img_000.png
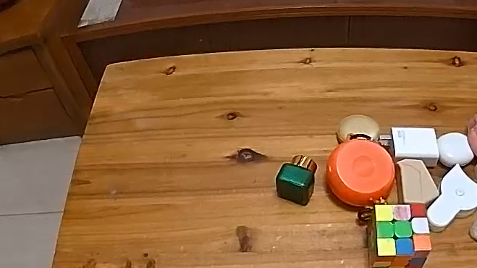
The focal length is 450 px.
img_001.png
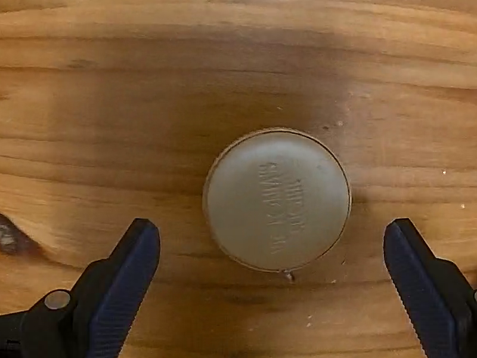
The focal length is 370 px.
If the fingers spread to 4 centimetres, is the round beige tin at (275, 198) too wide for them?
yes
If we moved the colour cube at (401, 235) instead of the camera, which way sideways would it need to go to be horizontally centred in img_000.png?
left
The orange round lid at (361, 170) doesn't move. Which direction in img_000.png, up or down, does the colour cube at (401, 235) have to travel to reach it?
up
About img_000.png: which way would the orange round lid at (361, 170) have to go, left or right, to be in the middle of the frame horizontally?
left
